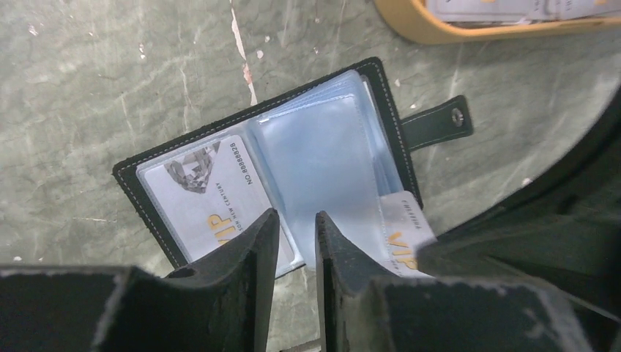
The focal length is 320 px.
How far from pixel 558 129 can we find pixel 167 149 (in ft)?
0.836

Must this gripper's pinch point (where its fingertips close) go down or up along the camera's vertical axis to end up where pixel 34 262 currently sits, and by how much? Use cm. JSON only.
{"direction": "down", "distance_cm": 3.0}

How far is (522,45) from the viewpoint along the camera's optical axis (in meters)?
0.196

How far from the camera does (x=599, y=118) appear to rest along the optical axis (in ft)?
0.372

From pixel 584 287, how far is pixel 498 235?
0.108 feet

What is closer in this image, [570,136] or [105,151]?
[105,151]

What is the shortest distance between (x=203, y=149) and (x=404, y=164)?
0.119m

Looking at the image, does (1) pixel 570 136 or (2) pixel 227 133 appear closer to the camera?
(2) pixel 227 133

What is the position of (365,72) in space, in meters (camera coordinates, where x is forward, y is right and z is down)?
(0.178, 0.031, -0.059)

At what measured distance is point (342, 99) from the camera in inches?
6.55

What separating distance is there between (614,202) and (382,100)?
0.115m

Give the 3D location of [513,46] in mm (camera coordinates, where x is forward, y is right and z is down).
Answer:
(195, 127, -82)

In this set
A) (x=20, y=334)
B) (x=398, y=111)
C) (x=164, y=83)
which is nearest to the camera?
(x=20, y=334)

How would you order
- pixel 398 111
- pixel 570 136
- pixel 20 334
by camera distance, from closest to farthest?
pixel 20 334 → pixel 398 111 → pixel 570 136

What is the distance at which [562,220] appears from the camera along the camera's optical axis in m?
0.110

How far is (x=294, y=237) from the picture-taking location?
0.191 metres

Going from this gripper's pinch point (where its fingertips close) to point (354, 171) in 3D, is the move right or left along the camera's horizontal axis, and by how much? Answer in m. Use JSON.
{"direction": "right", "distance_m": 0.031}

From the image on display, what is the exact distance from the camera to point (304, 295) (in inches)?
8.47

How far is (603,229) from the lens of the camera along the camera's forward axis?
107 mm

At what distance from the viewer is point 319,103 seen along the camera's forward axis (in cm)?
16.6

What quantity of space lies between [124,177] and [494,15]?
21.2 centimetres

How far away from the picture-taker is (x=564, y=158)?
12.2 cm

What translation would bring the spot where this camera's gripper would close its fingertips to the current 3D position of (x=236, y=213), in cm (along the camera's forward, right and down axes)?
(3.1, -3.6, 0.3)

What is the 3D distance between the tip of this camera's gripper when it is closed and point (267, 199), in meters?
0.037

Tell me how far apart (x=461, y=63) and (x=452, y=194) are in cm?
8.5

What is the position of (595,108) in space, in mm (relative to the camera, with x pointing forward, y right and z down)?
(218, 200, -48)

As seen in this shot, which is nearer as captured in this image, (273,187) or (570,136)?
(273,187)
